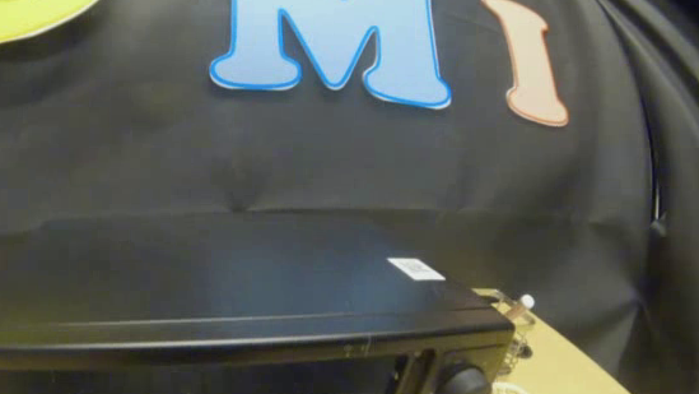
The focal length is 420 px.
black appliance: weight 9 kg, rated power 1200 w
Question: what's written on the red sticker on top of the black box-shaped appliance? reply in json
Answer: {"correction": "the sticker is white, not red", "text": "not readable"}

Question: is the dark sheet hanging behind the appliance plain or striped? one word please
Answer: plain

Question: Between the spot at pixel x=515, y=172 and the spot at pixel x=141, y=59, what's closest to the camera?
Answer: spot at pixel x=141, y=59

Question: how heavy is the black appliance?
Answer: 9 kg

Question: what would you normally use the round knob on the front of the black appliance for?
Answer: it's normally turned to adjust a setting on the appliance.

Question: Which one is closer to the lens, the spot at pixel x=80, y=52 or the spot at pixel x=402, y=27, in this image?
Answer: spot at pixel x=80, y=52

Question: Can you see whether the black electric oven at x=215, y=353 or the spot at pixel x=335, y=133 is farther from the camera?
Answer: spot at pixel x=335, y=133

